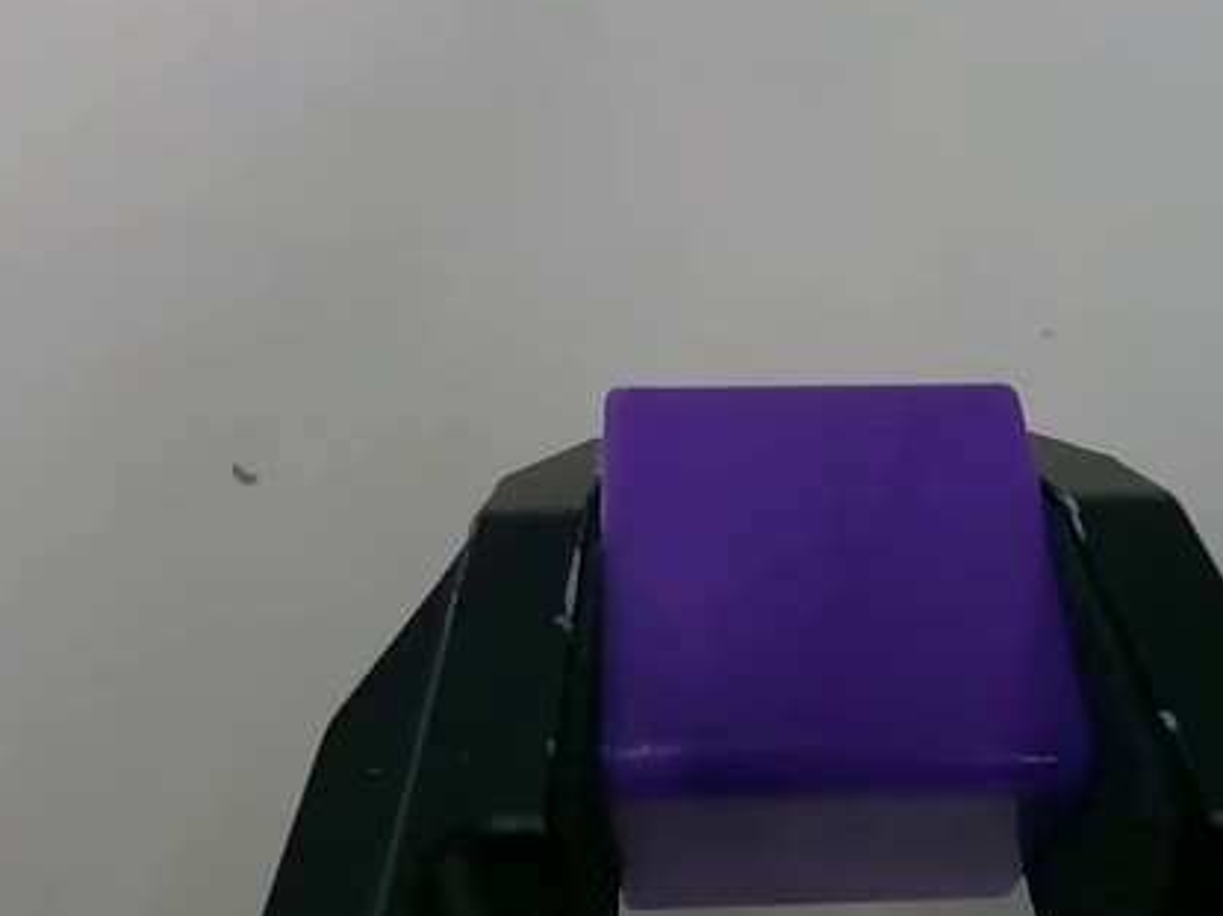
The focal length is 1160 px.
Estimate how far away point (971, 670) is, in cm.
6.6
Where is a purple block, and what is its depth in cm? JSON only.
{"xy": [817, 617], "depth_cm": 6.7}
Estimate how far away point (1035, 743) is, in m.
0.064
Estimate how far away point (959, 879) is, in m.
0.076
